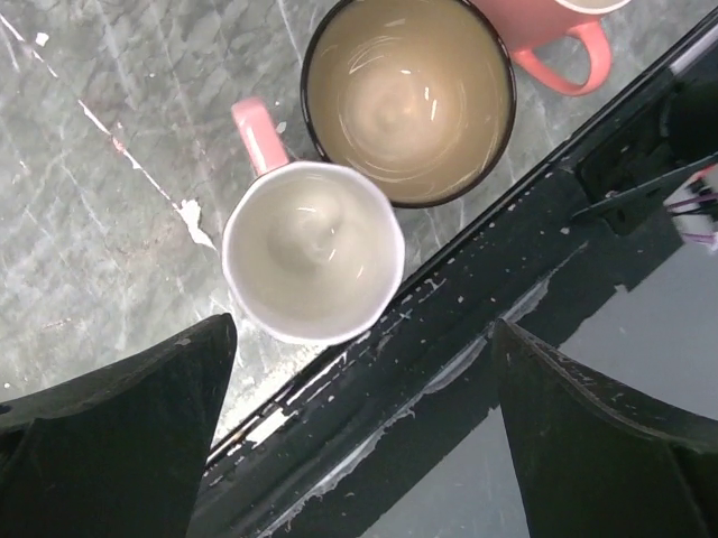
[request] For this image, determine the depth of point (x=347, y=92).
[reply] 0.305 metres
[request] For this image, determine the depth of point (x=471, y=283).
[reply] 0.356 metres
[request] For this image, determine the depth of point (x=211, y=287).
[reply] 0.322 metres
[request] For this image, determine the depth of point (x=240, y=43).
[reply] 0.308 metres
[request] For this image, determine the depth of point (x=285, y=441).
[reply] 0.343 metres
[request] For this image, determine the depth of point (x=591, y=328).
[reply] 0.379 metres
